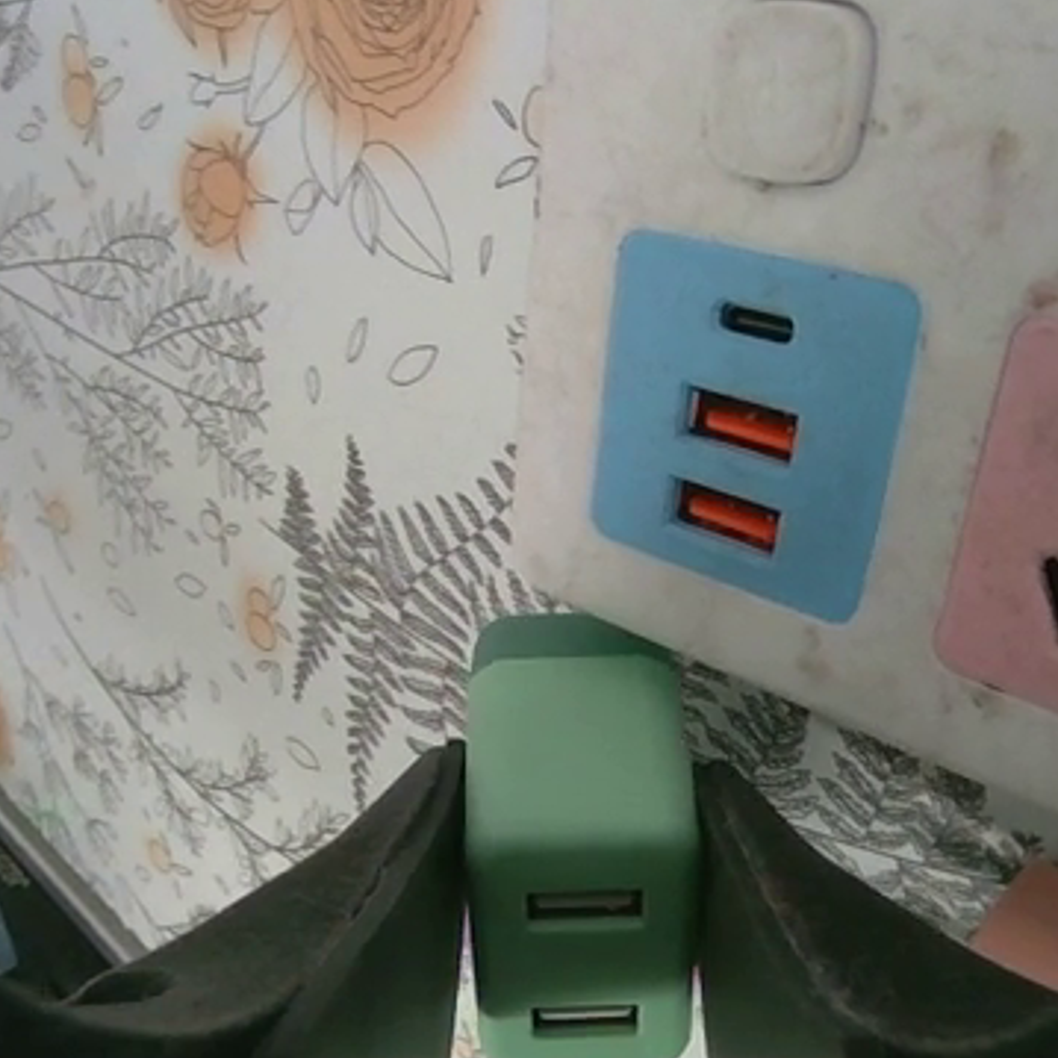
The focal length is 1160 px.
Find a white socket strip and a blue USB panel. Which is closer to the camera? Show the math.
White socket strip: pixel (1030, 195), depth ≈ 9.4 cm
Blue USB panel: pixel (758, 425), depth ≈ 11.8 cm
Compare the depths: 9.4 < 11.8
Closer to the camera: white socket strip
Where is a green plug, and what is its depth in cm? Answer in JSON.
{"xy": [582, 873], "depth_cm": 12.5}
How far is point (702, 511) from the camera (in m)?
0.12
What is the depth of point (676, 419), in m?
0.12
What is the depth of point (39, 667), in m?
0.31
